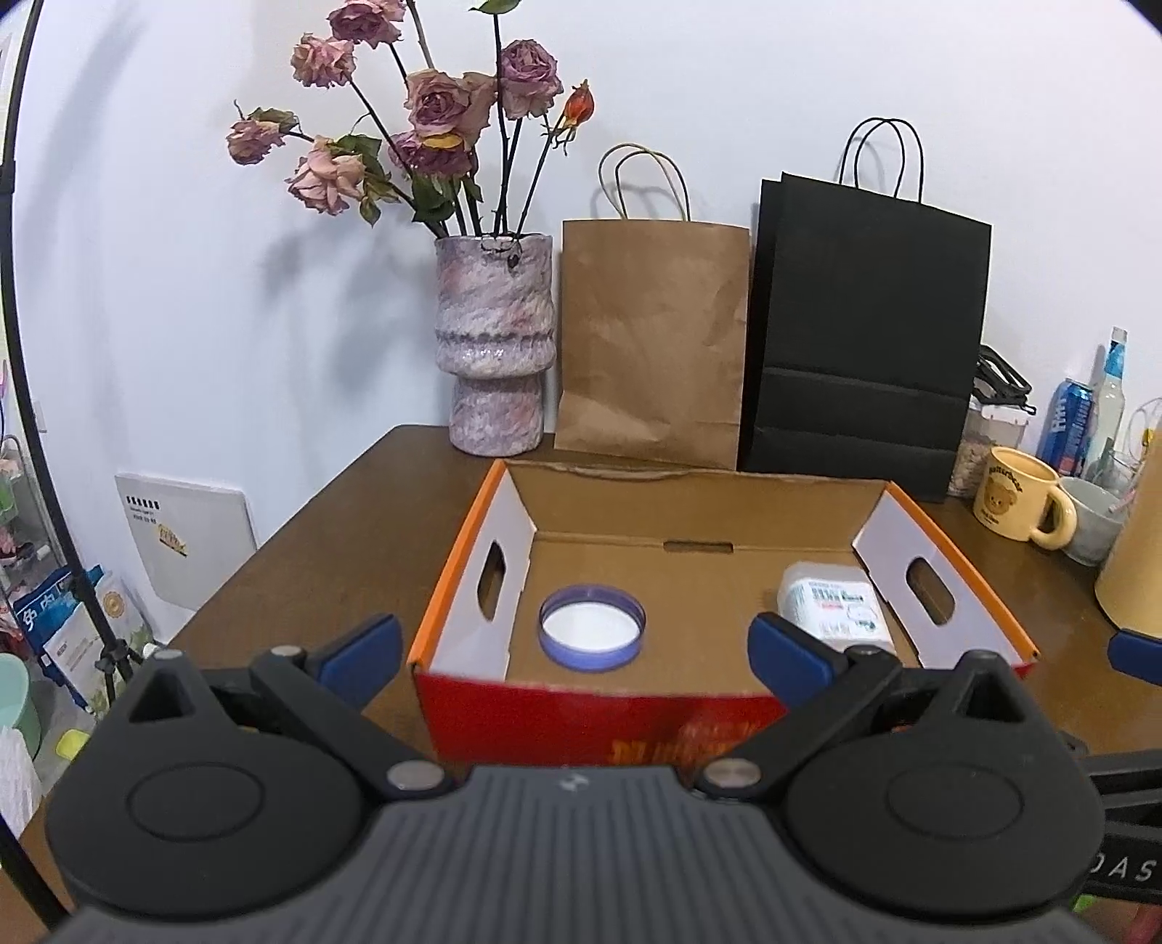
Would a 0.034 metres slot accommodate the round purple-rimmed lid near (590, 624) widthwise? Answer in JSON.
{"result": false}
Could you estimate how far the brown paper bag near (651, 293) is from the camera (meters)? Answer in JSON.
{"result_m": 0.564}
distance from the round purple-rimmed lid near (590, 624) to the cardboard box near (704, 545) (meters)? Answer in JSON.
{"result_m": 0.155}
